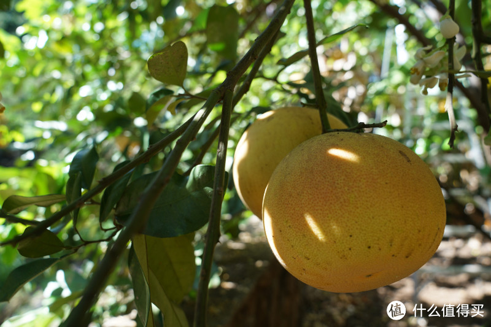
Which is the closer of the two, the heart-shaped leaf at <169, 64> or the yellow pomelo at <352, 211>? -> the yellow pomelo
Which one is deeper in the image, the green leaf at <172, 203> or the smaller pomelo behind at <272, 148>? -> the smaller pomelo behind
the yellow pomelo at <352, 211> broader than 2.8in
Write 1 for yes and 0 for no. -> 1
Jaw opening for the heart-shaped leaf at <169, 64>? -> roughly 1.3in
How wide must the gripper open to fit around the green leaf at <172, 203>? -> roughly 1.9in
